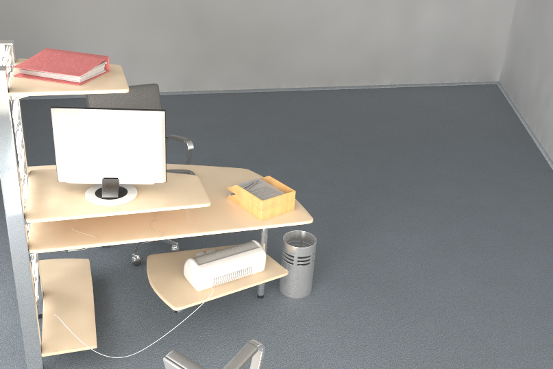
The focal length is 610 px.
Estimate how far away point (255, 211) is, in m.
3.280
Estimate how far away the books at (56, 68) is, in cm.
272.0
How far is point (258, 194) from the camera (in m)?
3.256
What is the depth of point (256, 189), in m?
3.289
